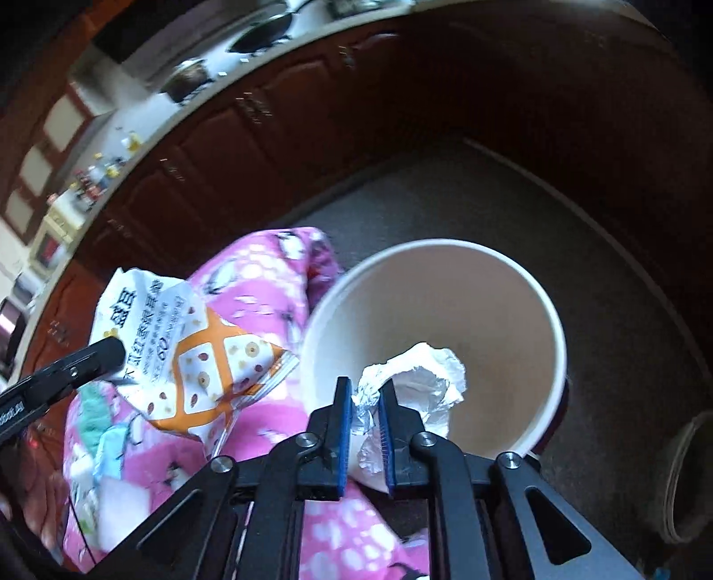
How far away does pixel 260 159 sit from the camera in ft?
3.189

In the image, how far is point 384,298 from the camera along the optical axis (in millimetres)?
360

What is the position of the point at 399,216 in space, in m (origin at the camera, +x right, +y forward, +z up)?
(0.159, 1.033, 0.401)

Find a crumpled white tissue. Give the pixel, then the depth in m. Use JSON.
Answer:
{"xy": [423, 379], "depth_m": 0.143}

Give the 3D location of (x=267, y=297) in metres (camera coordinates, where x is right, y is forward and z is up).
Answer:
(-0.092, 0.268, 0.020)

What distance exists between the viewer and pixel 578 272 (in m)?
0.625

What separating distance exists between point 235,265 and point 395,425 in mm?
277

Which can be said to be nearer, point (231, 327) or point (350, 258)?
point (231, 327)

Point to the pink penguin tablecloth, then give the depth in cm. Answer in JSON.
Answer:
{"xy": [263, 285], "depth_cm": 27.6}

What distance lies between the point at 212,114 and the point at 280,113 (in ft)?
0.907

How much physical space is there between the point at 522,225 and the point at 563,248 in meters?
0.168

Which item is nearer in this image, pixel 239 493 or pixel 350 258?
pixel 239 493

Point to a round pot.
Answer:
(688, 477)

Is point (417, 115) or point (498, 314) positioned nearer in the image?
point (498, 314)

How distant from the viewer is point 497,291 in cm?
28.9

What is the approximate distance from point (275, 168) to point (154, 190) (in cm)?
56.3

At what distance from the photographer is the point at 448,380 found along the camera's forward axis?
0.140 m

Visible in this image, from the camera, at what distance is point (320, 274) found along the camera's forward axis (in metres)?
0.443

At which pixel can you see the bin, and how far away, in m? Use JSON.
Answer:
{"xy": [547, 321], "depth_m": 0.210}

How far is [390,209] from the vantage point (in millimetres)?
1071

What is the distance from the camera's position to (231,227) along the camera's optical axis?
116.2 cm
